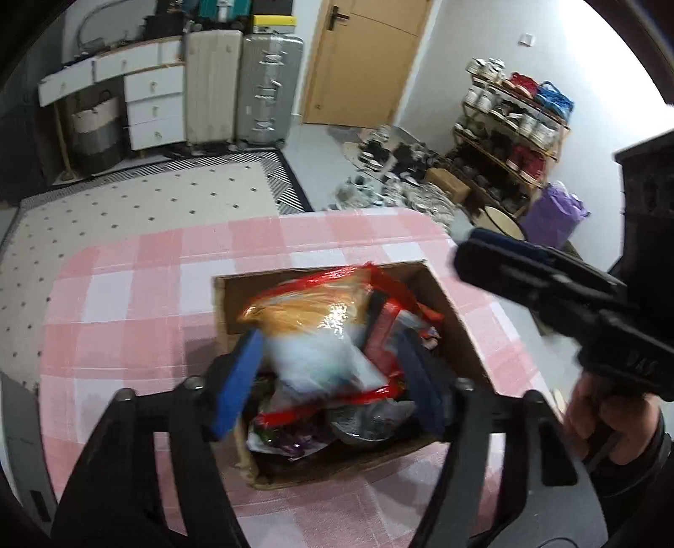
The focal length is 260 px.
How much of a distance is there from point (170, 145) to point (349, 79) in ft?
6.059

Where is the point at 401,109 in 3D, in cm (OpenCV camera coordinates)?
(86.3, -191.6, 269.4)

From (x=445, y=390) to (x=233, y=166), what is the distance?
184.7 cm

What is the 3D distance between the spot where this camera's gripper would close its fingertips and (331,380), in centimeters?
7.3

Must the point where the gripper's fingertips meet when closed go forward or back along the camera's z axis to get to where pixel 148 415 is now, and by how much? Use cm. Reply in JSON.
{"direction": "back", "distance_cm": 7.3}

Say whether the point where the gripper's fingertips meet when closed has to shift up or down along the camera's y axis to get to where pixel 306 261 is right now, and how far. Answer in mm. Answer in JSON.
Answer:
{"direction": "up", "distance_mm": 43}

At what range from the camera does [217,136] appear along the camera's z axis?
5.327ft

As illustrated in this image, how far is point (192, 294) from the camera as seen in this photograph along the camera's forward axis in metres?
0.327

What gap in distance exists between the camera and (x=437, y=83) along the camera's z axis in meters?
2.161

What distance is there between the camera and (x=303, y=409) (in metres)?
0.180

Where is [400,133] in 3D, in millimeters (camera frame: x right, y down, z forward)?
(845, -1603, 2776)

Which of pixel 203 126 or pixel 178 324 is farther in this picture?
pixel 203 126

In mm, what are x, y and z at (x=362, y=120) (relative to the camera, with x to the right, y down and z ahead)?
(360, -1681, 2663)

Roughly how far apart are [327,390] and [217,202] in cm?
139.6

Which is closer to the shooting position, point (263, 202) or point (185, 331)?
point (185, 331)

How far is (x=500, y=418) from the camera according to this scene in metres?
0.060

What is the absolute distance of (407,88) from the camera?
2.469 m

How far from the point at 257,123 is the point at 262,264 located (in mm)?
1640

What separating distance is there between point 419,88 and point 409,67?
289 millimetres

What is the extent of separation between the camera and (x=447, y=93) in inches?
82.19

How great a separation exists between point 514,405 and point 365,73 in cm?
297.2

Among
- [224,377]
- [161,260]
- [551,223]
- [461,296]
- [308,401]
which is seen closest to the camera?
[224,377]

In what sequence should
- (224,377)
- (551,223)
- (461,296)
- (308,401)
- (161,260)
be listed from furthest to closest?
(551,223) → (461,296) → (161,260) → (308,401) → (224,377)

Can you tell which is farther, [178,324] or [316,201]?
[316,201]

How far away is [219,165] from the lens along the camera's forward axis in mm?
1597

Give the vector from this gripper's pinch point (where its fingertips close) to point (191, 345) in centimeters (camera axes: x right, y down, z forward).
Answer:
(-17.4, 6.5, 14.9)

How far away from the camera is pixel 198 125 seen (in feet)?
4.848
